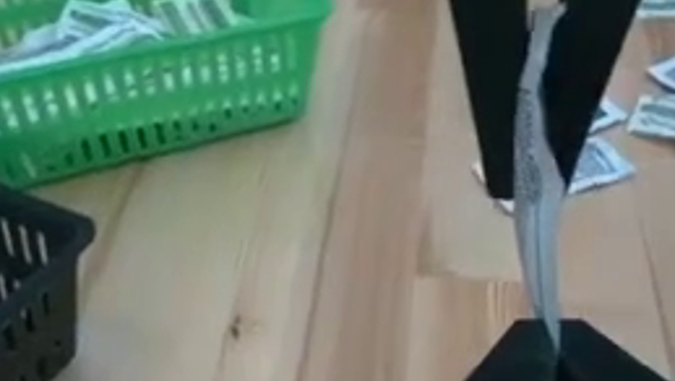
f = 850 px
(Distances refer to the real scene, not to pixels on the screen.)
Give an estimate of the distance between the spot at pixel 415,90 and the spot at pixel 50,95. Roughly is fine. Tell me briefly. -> Straight line: 158 mm.
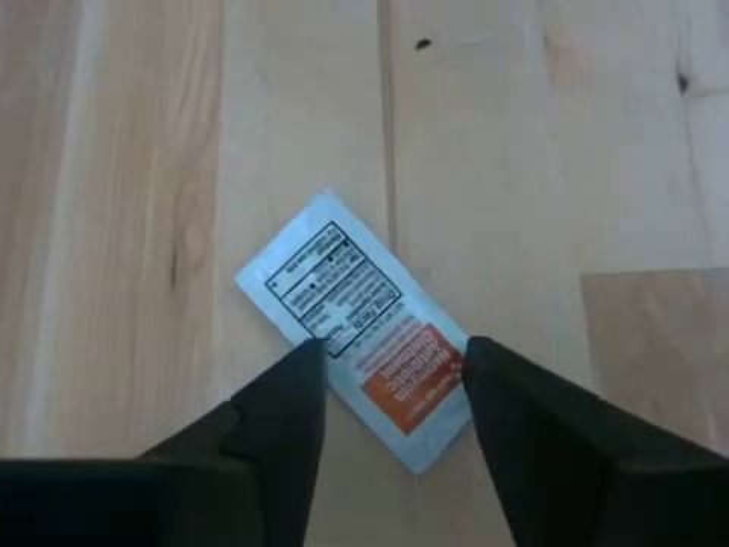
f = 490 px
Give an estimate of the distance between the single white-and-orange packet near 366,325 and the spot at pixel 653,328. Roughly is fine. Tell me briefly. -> Straight line: 55 mm.
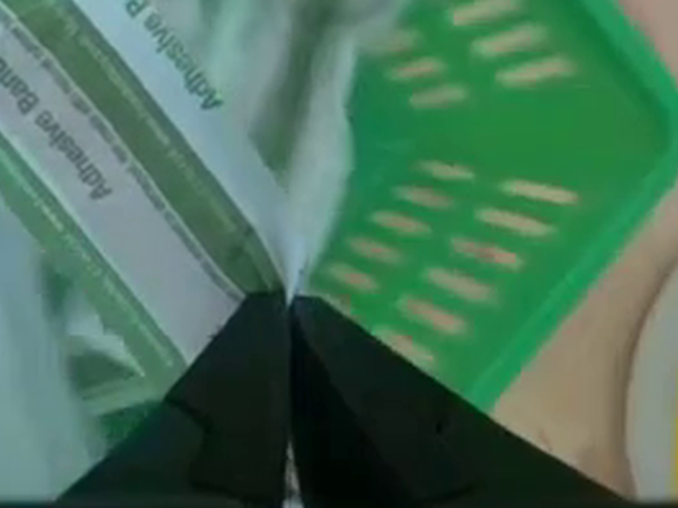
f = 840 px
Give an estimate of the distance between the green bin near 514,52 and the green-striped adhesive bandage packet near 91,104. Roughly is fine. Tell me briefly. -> Straight line: 72 mm.
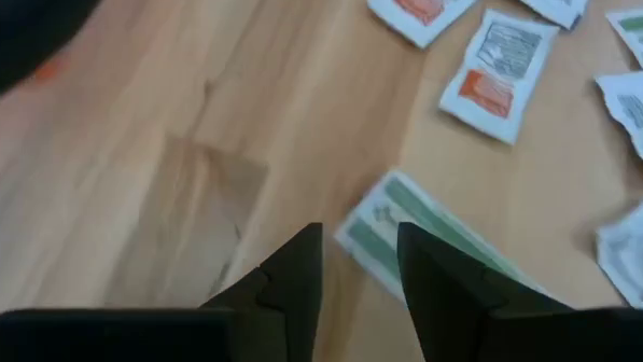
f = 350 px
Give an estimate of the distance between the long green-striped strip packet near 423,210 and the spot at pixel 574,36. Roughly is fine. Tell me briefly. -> Straight line: 113 mm.
